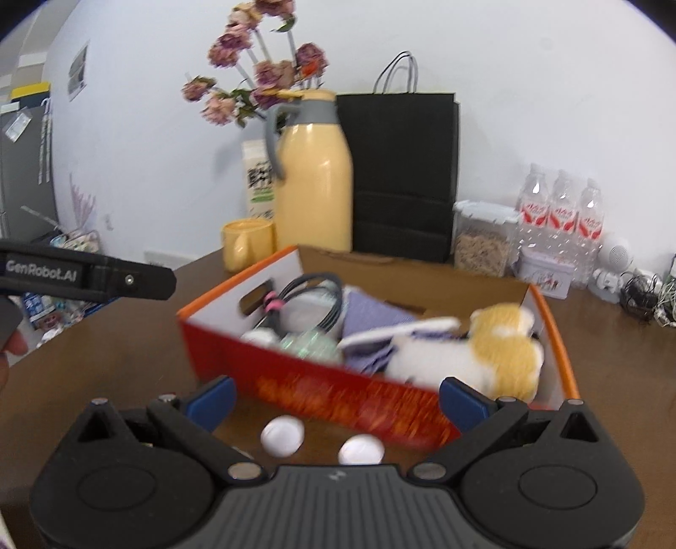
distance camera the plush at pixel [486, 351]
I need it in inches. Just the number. 7.9
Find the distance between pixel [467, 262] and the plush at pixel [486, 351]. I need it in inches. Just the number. 14.6
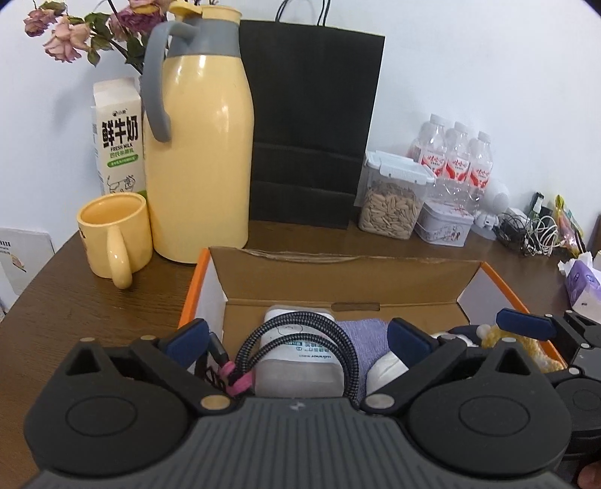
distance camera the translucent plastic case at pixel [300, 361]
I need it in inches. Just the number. 7.7
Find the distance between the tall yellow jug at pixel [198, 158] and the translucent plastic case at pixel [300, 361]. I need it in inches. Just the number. 8.9
